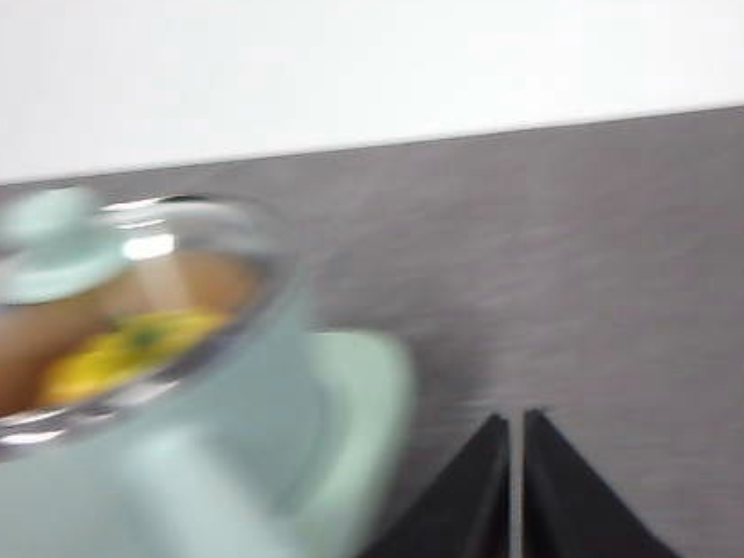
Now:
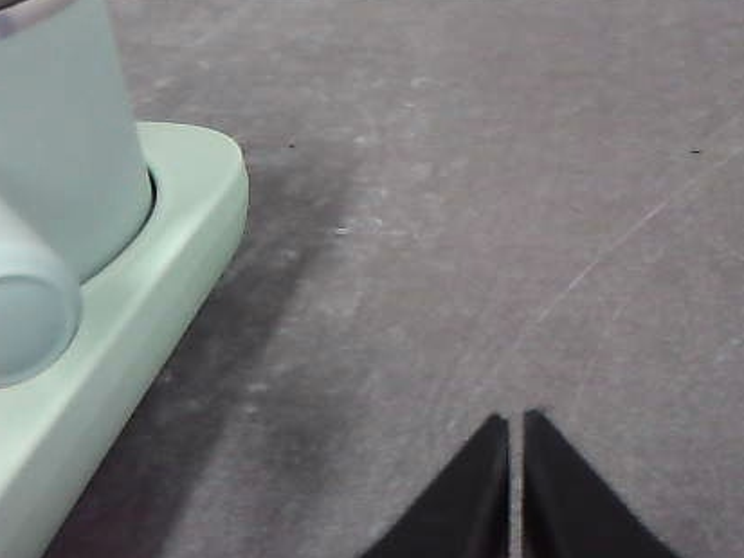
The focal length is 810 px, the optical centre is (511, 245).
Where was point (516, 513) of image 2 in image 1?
on the gripper
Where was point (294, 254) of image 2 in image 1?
[443, 429]
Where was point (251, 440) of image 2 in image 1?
out of view
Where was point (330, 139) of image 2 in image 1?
[466, 304]
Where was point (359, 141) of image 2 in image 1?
[490, 304]
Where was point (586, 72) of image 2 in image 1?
[688, 209]
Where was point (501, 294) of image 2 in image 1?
[629, 463]
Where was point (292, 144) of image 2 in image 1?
[435, 313]
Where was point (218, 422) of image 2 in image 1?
out of view
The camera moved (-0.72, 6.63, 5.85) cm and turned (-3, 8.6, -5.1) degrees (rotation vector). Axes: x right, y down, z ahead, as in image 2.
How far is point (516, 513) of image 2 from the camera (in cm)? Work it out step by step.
Match in image 1: it moves with the camera, so can't triangulate
Estimated depth ≈ 25.2 cm
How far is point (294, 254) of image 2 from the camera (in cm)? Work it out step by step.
Match in image 1: (443, 429)
Lens distortion: small
Corrected for the turn = (443, 429) rotated by (3, -8.6, 5.1) degrees = (305, 377)
Shift in y = 377 − 254 = 123 px
Pixels from centre = 377 − 245 = 132 px
Depth = (focal length × move down − pixels from centre × move ahead) / shift = (810 × 6.63 − 132 × 5.85) / 123 = (5370.3 − 772.2) / 123 = 4598.1 / 123 = 37.4 cm
